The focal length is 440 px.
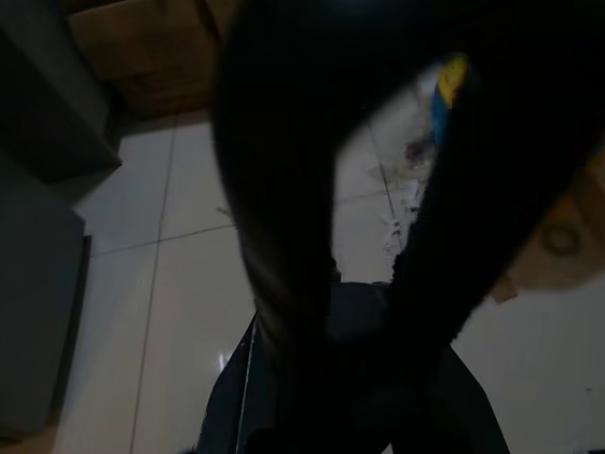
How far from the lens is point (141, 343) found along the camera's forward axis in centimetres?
89.7

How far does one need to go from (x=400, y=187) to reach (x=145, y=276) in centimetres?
60.7

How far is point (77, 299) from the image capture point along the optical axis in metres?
1.00

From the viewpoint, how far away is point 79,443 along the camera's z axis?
2.682 feet

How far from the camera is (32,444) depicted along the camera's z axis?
0.84 m

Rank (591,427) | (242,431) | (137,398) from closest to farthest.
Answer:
(242,431) → (591,427) → (137,398)

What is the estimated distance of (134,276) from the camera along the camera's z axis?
99.5cm

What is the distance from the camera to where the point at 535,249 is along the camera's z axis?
0.81m

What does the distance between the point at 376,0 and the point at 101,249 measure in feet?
3.77

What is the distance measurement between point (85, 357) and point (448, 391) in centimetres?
99.7

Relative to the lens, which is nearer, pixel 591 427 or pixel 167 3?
pixel 591 427

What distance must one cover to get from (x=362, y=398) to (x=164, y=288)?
3.119 ft

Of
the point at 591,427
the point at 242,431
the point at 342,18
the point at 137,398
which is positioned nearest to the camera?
the point at 342,18

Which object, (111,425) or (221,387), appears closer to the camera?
(221,387)

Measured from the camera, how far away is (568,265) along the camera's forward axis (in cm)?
78.0

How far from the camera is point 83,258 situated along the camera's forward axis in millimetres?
1061

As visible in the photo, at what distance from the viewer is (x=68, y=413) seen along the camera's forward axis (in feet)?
2.81

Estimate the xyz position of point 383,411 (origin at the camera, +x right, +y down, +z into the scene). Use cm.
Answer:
(1.2, 2.8, 6.7)

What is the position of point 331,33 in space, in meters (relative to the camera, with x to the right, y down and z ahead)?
(0.002, -0.015, 0.035)

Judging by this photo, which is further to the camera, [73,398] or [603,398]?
[73,398]

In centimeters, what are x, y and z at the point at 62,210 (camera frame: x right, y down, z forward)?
(-56.4, -3.8, 101.0)

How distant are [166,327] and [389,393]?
2.970 ft

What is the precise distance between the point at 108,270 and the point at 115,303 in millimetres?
101
